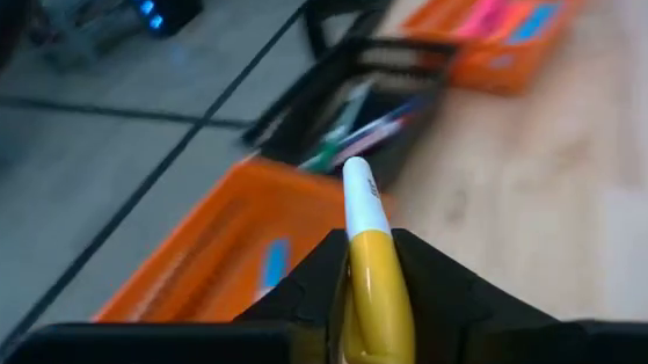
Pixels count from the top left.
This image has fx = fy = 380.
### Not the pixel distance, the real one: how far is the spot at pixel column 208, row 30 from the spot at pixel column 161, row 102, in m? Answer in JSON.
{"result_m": 0.92}

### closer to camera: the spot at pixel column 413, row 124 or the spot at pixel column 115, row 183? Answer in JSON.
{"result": "spot at pixel column 413, row 124"}

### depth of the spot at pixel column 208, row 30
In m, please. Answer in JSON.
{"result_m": 2.96}

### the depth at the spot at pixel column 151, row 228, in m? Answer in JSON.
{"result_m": 1.59}

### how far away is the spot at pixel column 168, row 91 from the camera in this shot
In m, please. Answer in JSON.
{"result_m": 2.43}

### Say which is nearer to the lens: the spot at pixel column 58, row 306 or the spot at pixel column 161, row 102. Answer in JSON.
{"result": "spot at pixel column 58, row 306"}

